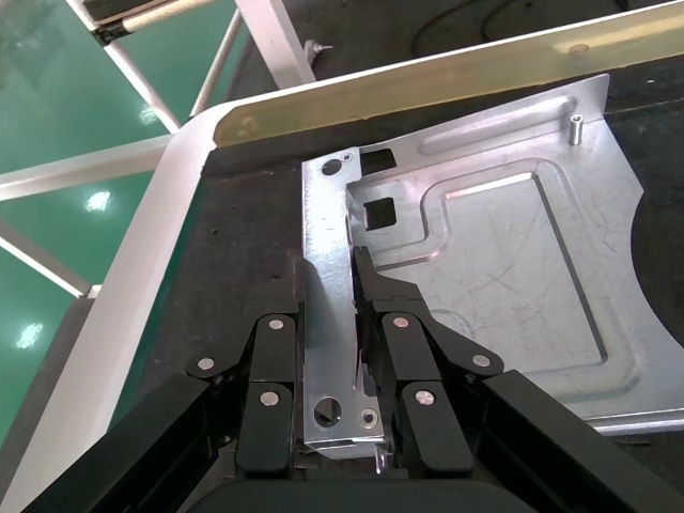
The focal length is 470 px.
- I'd like the distance from the camera to the surface at [416, 426].
- Roughly 8.6 centimetres.
- Between the surface at [574, 71] and the surface at [276, 491], what's the distance?
- Roughly 26.1 centimetres.
- Which has the larger depth value, the surface at [495, 98] or the surface at [276, 491]?
- The surface at [495, 98].
- Work out how far the surface at [283, 149] is from the camera's viewpoint.
- Roughly 28.6 centimetres.
